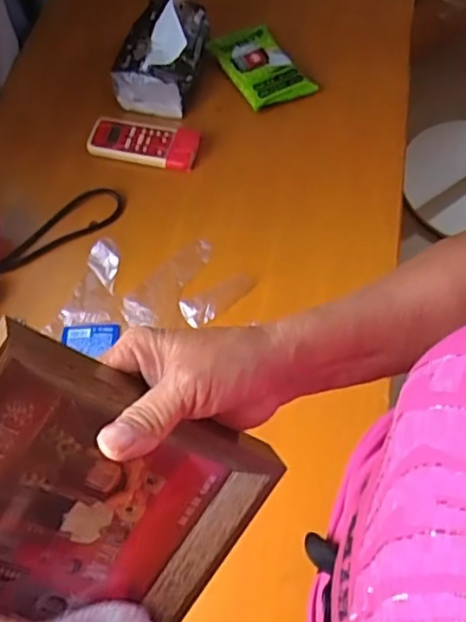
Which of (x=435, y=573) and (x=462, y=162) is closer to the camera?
(x=435, y=573)

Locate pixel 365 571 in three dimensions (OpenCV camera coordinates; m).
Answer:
(0.068, 0.133, 0.340)

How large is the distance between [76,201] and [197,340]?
0.448 meters

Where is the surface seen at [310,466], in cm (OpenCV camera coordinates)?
(6.8, 13.5, 56.8)

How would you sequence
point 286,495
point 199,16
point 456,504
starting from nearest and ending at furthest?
point 456,504 → point 286,495 → point 199,16

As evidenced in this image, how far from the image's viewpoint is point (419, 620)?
0.910 ft

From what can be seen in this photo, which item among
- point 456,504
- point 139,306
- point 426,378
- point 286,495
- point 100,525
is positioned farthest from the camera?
point 139,306

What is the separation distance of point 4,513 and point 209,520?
0.111 metres

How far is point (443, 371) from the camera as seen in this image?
0.306m

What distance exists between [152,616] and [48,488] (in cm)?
10.3

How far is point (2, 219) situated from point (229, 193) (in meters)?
0.276

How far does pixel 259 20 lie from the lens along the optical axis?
4.539 ft

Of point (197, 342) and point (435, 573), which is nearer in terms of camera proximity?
point (435, 573)

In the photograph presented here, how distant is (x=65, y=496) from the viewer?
331mm

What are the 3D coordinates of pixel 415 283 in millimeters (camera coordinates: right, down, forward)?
(109, -17, 375)

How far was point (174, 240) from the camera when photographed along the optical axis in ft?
2.291

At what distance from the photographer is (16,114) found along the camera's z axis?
81.5 cm

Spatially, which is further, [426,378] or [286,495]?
[286,495]

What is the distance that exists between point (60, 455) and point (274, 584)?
0.990 feet

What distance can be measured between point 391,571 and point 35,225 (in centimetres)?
57.1

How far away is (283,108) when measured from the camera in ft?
2.543

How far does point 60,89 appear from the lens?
88.6 cm

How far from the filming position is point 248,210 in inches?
27.57
